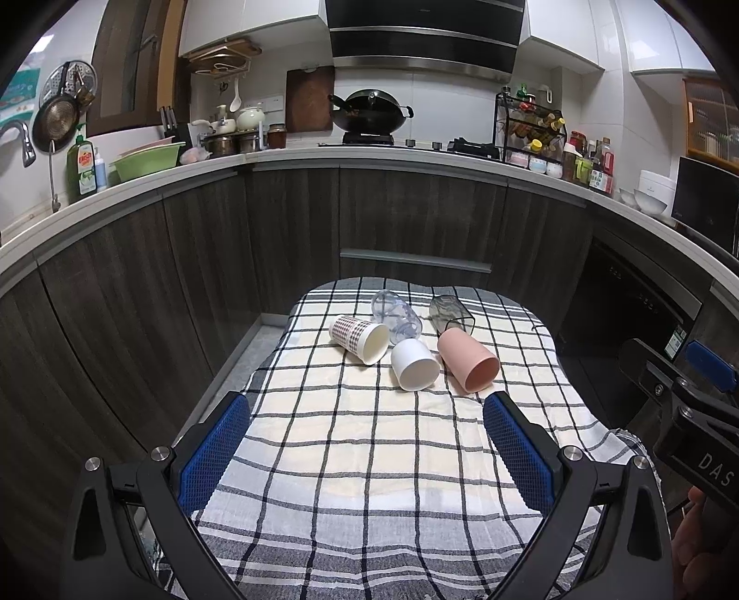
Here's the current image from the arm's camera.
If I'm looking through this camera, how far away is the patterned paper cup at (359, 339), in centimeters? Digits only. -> 45.7
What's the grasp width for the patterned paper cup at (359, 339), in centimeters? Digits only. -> 6.2
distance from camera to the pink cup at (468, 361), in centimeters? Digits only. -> 41.2
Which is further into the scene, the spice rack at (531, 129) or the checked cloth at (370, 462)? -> spice rack
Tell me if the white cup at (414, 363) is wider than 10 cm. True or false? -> False
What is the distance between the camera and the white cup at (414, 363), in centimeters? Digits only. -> 40.6
